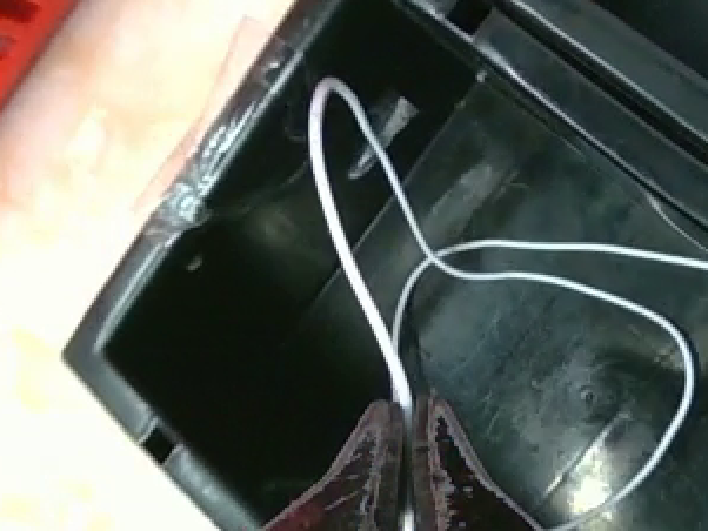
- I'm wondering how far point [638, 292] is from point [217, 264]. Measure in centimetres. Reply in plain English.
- About 11 centimetres.
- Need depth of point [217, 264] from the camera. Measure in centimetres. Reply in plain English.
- Around 22 centimetres.
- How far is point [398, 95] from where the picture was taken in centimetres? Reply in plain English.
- I'd say 23 centimetres.
